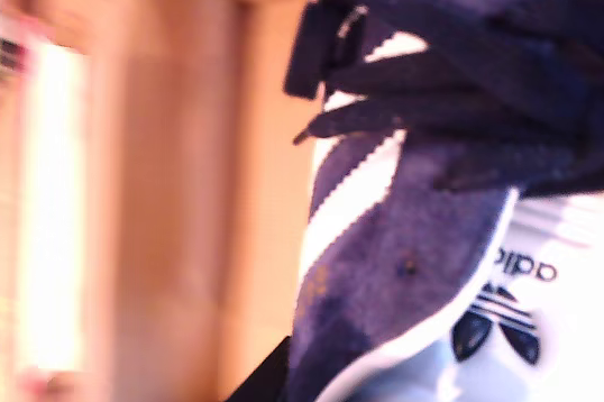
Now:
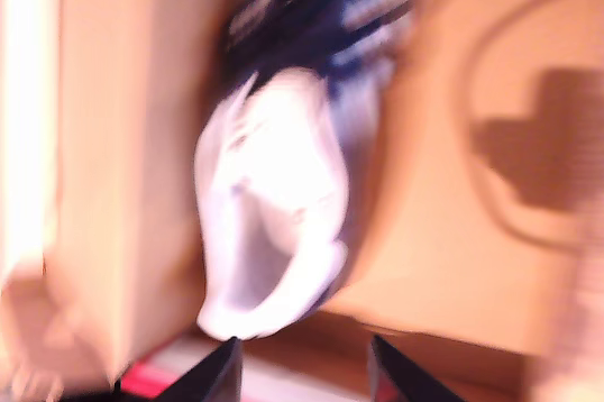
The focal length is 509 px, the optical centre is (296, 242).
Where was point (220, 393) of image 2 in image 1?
on the gripper
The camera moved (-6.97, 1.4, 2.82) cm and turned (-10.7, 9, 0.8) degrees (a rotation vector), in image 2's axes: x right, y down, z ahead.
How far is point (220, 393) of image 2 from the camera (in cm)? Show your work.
Match in image 1: it moves with the camera, so can't triangulate
Depth ≈ 10.5 cm
